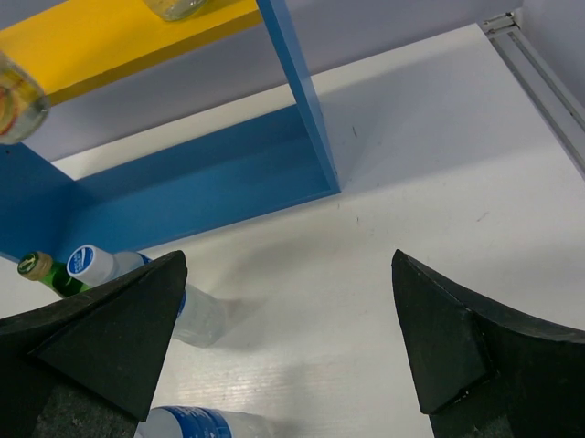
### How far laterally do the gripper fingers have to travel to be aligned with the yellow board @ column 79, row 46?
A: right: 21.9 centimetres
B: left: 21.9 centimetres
B

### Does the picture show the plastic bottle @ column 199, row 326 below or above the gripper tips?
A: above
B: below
B

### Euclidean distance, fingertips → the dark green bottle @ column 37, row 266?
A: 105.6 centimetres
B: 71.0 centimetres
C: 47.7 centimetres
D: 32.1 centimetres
D

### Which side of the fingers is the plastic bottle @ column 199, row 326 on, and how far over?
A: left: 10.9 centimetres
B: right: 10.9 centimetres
A

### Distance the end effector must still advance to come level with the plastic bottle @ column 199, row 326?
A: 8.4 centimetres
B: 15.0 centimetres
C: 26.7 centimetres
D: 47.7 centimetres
A

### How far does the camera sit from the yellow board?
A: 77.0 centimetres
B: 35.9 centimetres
B

